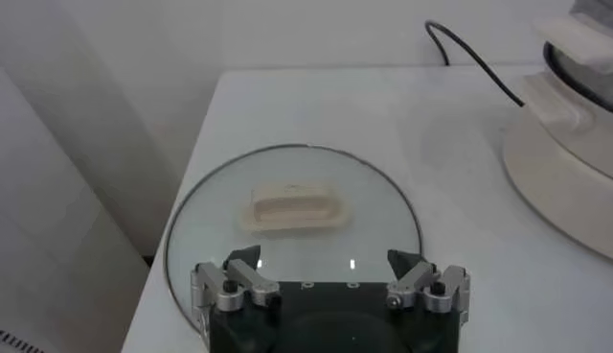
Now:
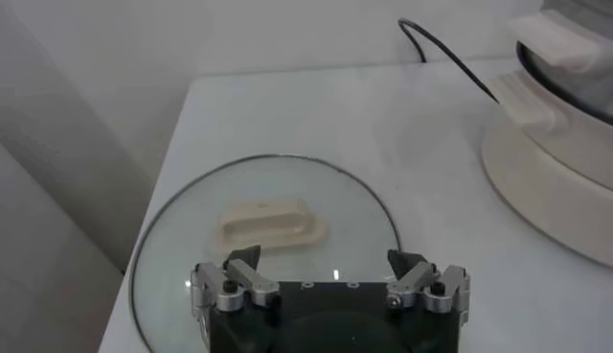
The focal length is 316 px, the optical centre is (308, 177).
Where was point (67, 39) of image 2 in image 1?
[109, 28]
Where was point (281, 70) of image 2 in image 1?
[307, 66]
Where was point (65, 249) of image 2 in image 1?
[92, 227]
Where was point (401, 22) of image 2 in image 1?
[428, 24]
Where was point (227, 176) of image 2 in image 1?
[255, 161]
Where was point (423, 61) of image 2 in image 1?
[447, 65]
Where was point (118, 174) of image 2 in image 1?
[143, 159]
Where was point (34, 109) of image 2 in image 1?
[72, 93]
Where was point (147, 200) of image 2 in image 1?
[169, 187]
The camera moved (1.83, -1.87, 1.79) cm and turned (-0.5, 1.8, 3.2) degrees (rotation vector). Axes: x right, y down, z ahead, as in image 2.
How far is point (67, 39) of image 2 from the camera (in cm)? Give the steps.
Same point in image 1: (109, 28)
Lens distortion: small
Without the rotation = (109, 28) rotated by (0.5, -1.8, -3.2) degrees = (86, 33)
Shift in x = 86 - 67 = 19 px
Pixels from centre = 86 - 308 = -222 px
Depth = (focal length * move right - pixels from centre * move ahead) / shift = (316 * 1.83 - (-222) * 1.79) / 19 = (578.28 - (-397.38)) / 19 = 975.66 / 19 = 51.4 cm
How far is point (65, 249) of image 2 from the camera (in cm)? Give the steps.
Same point in image 1: (92, 227)
Lens distortion: small
Without the rotation = (92, 227) rotated by (0.5, -1.8, -3.2) degrees = (81, 238)
Shift in x = 81 - 65 = 16 px
Pixels from centre = 81 - 308 = -227 px
Depth = (focal length * move right - pixels from centre * move ahead) / shift = (316 * 1.83 - (-227) * 1.79) / 16 = (578.28 - (-406.33)) / 16 = 984.61 / 16 = 61.5 cm
